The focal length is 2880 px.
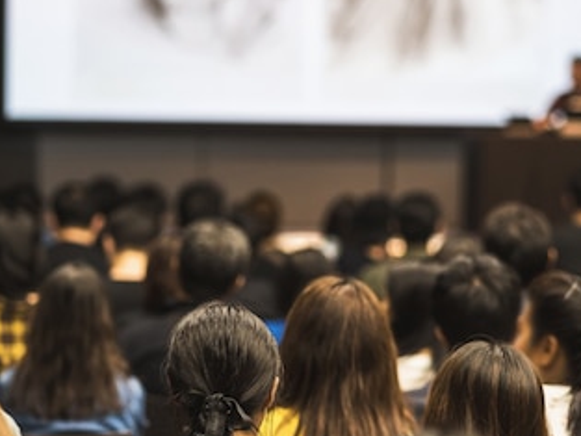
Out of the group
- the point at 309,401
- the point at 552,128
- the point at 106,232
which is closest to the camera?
the point at 309,401

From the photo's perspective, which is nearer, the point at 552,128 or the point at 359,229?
the point at 359,229

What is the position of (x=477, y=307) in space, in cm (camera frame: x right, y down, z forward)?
(48, 23, 732)

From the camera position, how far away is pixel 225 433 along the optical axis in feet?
16.3

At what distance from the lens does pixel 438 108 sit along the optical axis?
2045 cm

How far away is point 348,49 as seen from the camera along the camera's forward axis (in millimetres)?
20290

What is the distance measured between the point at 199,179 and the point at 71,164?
97cm

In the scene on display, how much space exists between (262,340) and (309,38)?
15.1 meters

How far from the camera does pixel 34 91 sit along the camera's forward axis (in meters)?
19.7

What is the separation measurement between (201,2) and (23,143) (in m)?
1.60

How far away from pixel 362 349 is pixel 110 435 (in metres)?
0.95

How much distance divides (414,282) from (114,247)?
3.62 metres

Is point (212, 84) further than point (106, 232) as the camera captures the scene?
Yes

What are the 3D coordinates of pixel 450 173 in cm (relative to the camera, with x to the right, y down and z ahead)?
(117, -33, 2114)

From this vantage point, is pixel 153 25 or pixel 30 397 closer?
pixel 30 397

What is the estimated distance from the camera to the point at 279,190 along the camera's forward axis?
20864 mm

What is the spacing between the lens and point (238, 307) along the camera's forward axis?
5343 mm

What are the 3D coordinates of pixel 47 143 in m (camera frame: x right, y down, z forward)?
(-1.70, -0.52, 20.23)

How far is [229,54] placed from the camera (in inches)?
788

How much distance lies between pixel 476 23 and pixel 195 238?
11.8m

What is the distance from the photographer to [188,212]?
14.6 metres

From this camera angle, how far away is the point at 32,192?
614 inches

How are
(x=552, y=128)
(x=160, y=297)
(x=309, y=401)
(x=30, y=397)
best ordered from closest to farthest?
1. (x=309, y=401)
2. (x=30, y=397)
3. (x=160, y=297)
4. (x=552, y=128)
